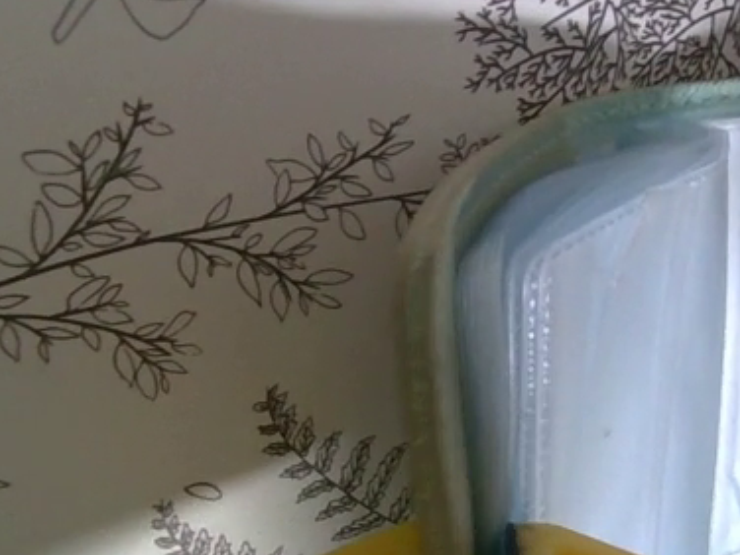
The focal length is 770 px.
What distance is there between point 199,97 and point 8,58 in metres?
0.02

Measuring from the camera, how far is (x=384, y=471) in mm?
118

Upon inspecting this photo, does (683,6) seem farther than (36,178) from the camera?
Yes

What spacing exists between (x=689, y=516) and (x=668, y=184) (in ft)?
0.22

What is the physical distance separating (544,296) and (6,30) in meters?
0.07

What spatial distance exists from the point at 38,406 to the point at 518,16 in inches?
3.13

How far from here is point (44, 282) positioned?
89 mm

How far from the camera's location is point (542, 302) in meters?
0.10

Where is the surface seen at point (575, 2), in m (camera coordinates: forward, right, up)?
(0.110, 0.030, 0.040)

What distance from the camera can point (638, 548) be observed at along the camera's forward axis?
129mm

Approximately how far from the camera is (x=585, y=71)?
0.11 m

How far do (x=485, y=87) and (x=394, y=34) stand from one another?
1.6cm

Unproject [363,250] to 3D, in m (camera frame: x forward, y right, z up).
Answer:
(0.106, -0.001, 0.004)

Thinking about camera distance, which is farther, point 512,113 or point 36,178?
point 512,113

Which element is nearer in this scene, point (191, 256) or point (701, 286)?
point (191, 256)

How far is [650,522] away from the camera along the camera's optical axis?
0.13m

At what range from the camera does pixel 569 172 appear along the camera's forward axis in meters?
0.11

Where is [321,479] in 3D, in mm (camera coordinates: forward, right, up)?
(113, -7, -29)

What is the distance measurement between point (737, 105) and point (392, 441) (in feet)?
0.25

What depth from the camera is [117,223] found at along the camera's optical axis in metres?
0.09

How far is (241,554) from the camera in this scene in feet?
0.36
